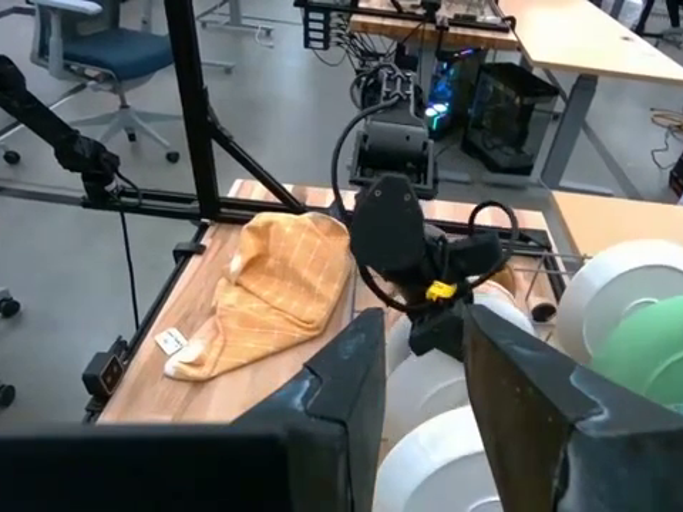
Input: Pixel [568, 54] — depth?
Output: 2.12 metres.
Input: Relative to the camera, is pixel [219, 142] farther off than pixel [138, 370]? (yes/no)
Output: Yes.
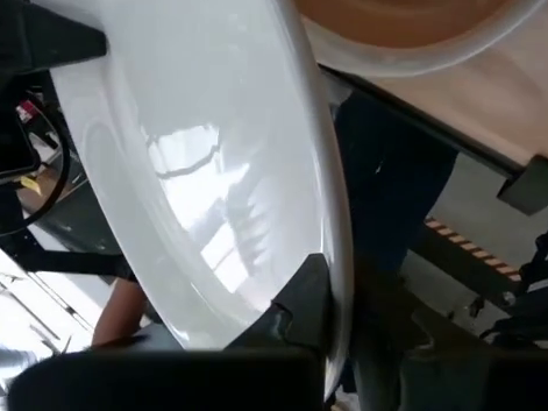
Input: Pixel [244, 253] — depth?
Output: 0.16 metres.
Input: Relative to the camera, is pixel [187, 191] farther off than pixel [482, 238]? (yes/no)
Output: No.
